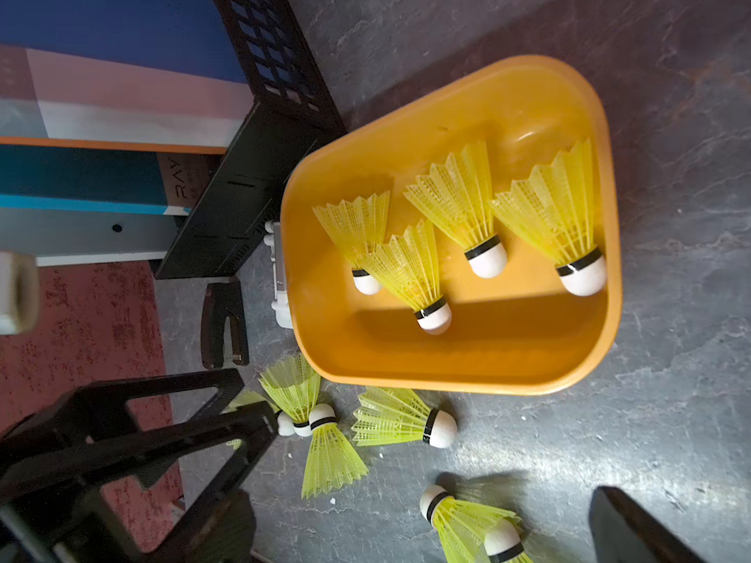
1. If the gripped shuttlecock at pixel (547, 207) were pushed directly away from the centre of the photo, which way would it move in the image, left or right?
right
2. Sorting detections by x descending, would the shallow orange-yellow plastic storage box at pixel (530, 336) come before or after an object sitting exactly at the image centre?
before
